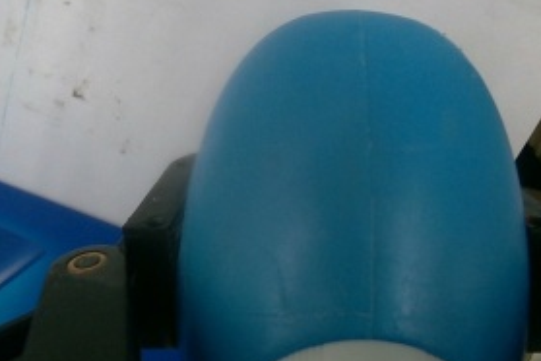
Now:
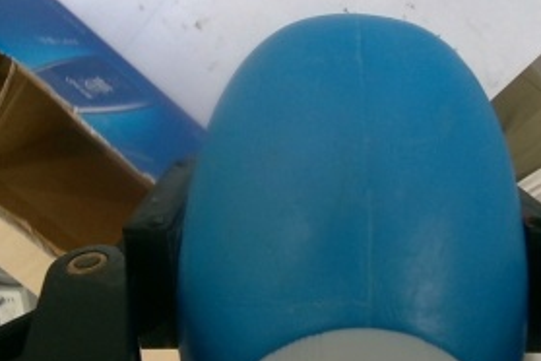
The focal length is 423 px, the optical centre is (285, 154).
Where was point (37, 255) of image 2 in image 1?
out of view
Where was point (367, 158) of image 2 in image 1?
moved
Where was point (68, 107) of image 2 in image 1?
out of view
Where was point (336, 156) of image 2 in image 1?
moved
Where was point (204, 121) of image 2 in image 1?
hidden
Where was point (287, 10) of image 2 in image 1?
[200, 18]
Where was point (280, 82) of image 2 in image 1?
moved
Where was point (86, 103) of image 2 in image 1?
out of view
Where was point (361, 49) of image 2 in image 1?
moved
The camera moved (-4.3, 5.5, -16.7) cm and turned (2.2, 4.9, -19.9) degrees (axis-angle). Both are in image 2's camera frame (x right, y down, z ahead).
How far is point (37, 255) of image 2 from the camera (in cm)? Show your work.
Match in image 1: out of view, so can't triangulate
Depth by eye ≈ 51.3 cm
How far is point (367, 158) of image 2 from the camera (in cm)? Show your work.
Match in image 1: it moved, so can't triangulate
Depth by eye ≈ 7.0 cm
